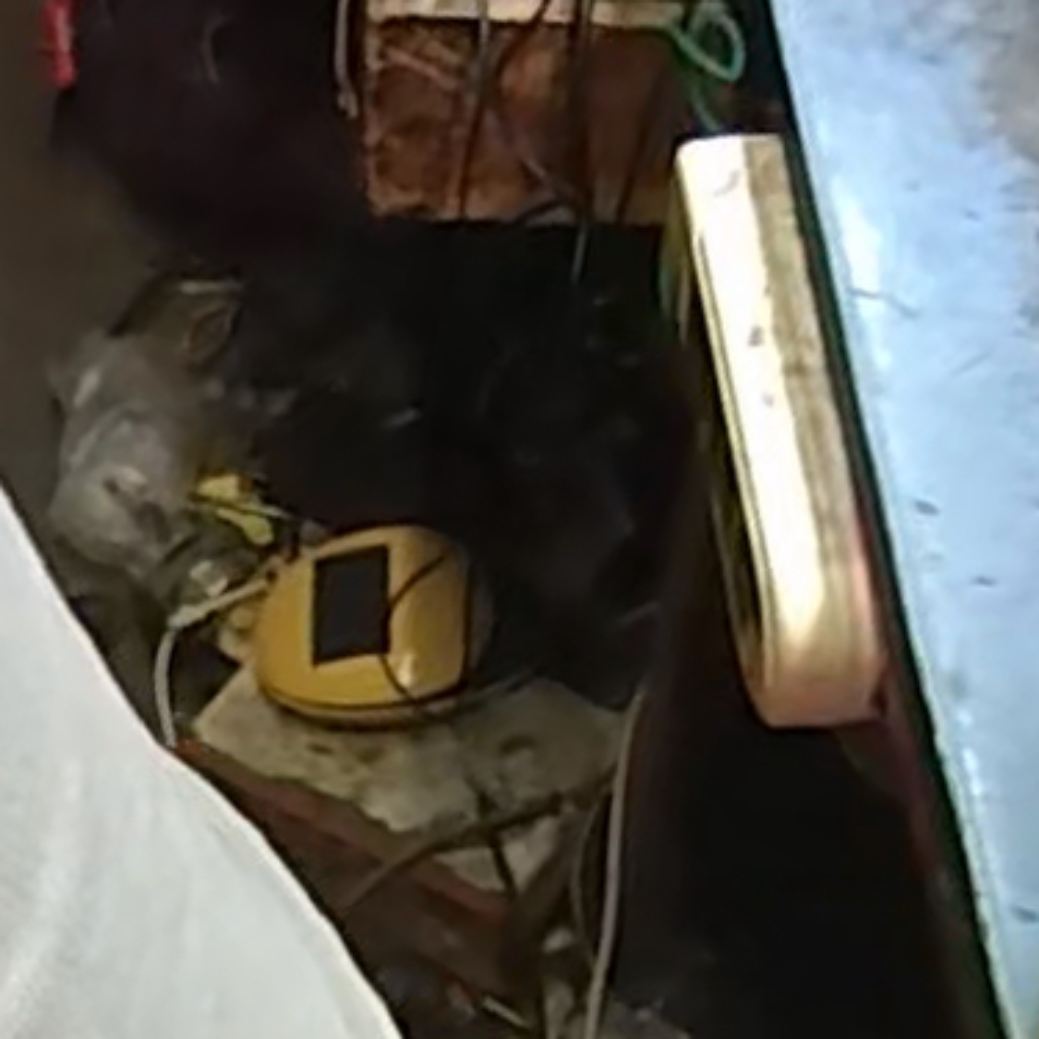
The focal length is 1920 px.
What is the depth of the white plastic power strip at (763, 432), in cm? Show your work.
Edges: (709, 138), (829, 730)
Real span: about 16.1 cm
Span in pixels = sqrt((829 - 709)^2 + (730 - 138)^2) = 604 px
Depth = focal length * real span / span in pixels = 1920 * 16.1 / 604 = 51.2 cm
